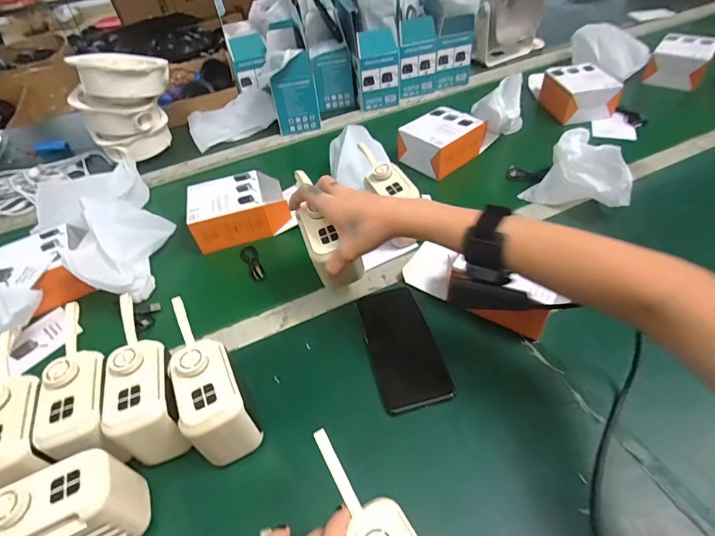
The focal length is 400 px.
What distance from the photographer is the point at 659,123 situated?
96.7 cm

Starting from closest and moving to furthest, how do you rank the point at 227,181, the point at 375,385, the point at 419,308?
the point at 375,385 → the point at 419,308 → the point at 227,181

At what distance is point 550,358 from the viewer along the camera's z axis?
0.45 metres

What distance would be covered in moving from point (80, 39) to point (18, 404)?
2.44 metres

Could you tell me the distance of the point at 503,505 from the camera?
34.9 centimetres

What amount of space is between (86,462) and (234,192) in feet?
1.31

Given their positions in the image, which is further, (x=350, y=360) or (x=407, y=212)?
(x=350, y=360)

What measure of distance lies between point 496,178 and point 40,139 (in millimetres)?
1544

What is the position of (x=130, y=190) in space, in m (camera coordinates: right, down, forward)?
(-0.379, -0.129, 0.669)

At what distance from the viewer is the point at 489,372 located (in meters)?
0.43

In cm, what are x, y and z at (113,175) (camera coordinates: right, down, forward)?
(-40.0, -15.1, 65.8)

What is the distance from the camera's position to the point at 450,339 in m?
0.46

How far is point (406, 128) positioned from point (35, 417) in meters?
0.63

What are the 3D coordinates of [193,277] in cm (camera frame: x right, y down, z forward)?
(-24.5, 1.4, 60.0)

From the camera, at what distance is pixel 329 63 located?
831 millimetres

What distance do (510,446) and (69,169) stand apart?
92.5 cm

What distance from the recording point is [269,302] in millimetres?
625

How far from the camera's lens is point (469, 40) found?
860 millimetres

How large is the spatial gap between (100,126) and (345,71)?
487 mm

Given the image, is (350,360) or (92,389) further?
(350,360)

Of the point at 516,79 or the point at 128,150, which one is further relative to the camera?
the point at 128,150

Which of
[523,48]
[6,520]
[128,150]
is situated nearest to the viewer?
[6,520]

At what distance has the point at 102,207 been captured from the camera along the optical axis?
1.781 feet
